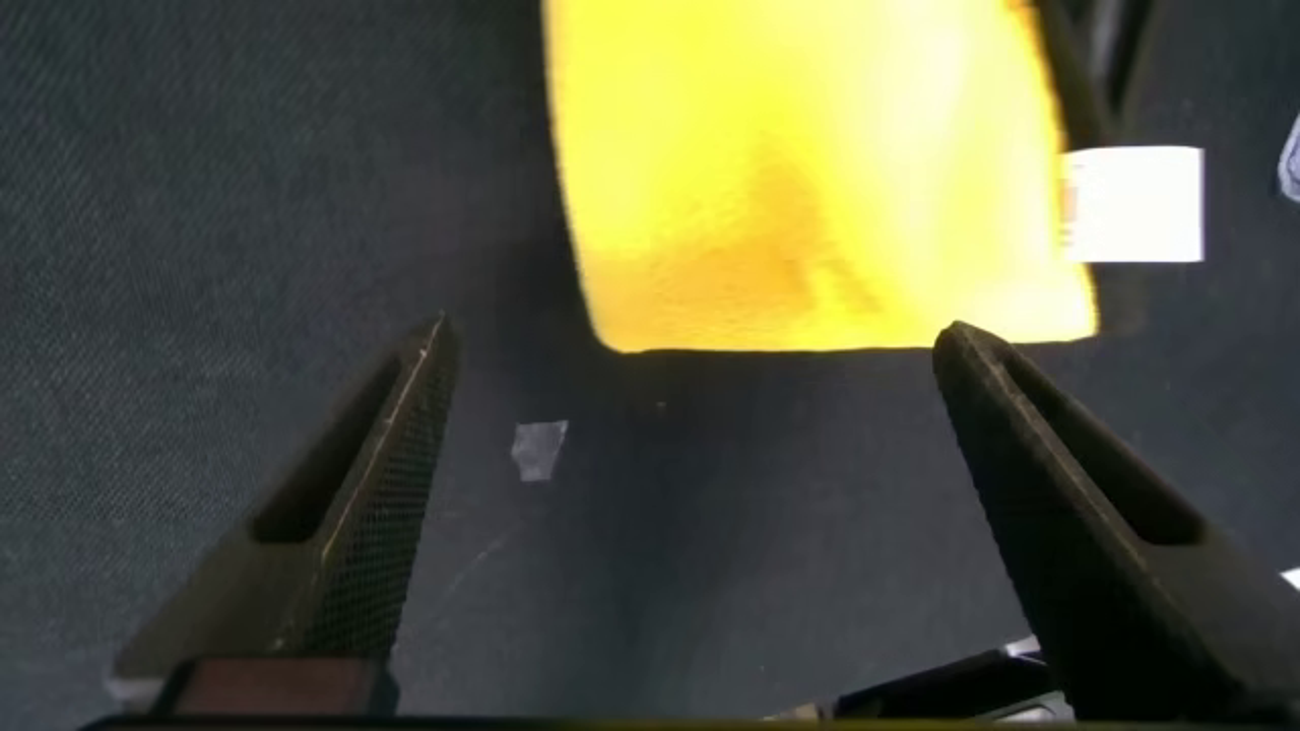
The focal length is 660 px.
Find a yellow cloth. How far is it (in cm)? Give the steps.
Location: (809, 141)
Endpoints: (561, 175), (1057, 175)
Span in pixels = 1057 - 561 = 496 px
Physical span ≈ 12.8 cm
Distance = focal length · physical span / span in pixels = 660 · 12.8 / 496 = 17.0 cm
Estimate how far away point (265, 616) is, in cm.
6.5
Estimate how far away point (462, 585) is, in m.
0.26
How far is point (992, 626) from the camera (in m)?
0.40
